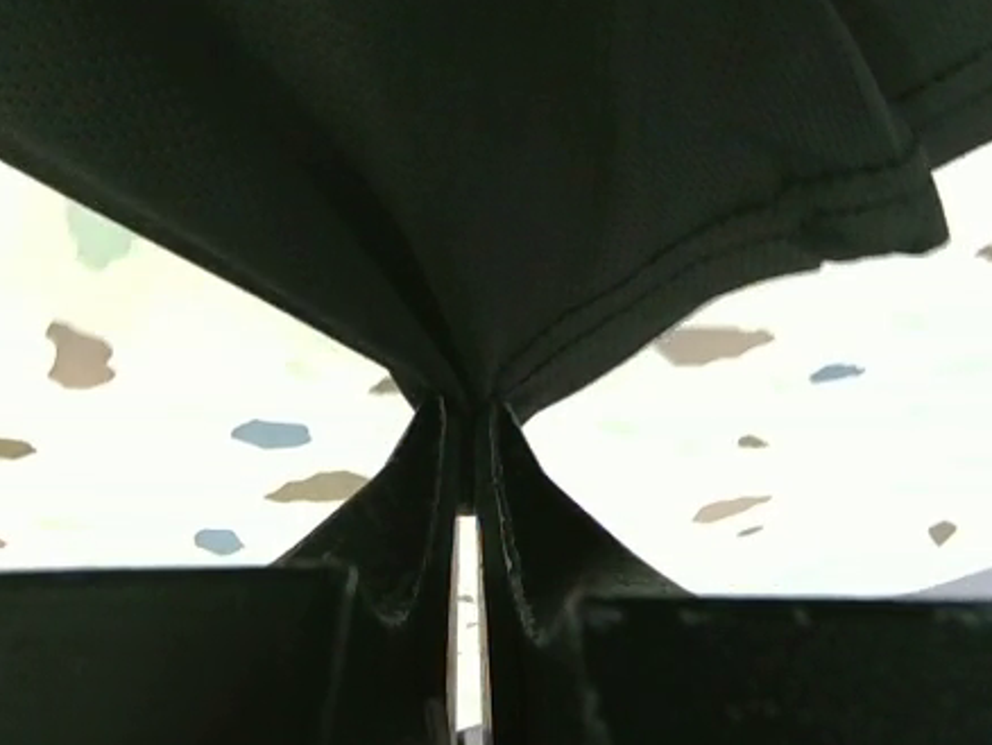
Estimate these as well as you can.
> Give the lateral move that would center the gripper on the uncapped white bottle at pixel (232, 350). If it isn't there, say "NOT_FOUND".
NOT_FOUND
